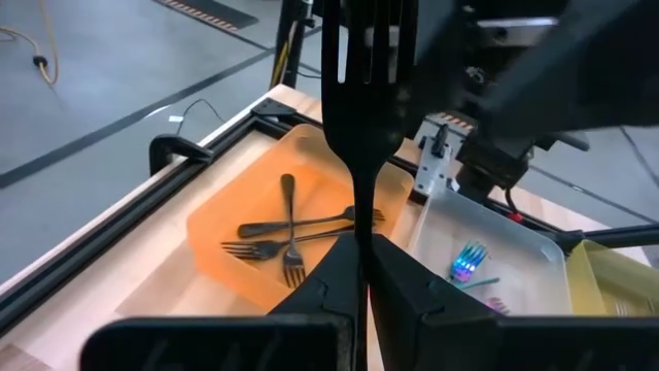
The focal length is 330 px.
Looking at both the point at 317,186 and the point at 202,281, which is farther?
the point at 317,186

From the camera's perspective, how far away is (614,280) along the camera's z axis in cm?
47.4

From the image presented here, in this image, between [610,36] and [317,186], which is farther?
[317,186]

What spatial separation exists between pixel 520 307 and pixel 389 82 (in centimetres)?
44.0

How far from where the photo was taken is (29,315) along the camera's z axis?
0.919ft

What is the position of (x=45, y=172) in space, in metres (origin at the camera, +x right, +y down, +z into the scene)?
(-1.223, -0.068, 1.408)

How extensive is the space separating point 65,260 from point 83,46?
101.66 inches

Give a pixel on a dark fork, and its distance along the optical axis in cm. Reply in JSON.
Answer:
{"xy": [361, 93], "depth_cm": 9.0}

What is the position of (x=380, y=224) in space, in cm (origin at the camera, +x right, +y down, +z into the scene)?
(6.7, 5.0, 46.8)

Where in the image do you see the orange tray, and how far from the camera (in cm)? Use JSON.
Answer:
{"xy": [221, 223], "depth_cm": 38.1}

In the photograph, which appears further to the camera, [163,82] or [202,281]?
[163,82]

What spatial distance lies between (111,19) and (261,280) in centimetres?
316.2

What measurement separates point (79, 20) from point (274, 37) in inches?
60.19

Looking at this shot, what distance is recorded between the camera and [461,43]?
145 millimetres

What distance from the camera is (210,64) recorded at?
2.490 m

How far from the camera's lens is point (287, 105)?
0.646 metres

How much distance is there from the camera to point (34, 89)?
1776 millimetres

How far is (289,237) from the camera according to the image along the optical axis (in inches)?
16.26

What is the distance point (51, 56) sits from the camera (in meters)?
2.037
